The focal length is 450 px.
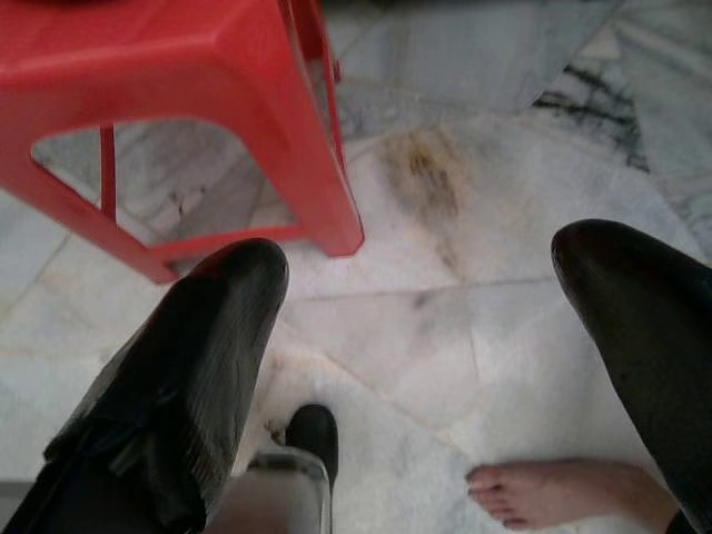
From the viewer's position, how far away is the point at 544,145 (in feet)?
2.31

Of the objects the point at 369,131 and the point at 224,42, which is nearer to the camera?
the point at 224,42

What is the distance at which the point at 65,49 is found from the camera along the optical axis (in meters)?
0.26

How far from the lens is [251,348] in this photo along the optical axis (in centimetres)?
8.5

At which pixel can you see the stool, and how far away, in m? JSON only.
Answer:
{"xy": [167, 99], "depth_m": 0.275}

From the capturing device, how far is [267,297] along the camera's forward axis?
0.09 m

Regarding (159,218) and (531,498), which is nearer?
(531,498)

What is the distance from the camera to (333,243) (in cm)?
60.0

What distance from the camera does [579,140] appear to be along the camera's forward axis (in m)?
0.71

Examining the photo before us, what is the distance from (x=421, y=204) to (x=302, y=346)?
0.909 feet

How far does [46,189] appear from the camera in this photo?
0.38 meters

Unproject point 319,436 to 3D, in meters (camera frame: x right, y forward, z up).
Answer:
(-0.048, 0.595, -0.229)

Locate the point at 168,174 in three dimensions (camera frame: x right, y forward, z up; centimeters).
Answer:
(-29.9, 71.8, 14.1)

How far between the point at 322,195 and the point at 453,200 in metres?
0.29

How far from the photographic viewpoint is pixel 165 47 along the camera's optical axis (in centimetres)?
25.4

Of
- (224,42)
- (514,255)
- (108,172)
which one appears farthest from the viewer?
(514,255)

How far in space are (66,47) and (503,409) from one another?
24.27 inches

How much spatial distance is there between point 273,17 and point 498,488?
0.60 meters
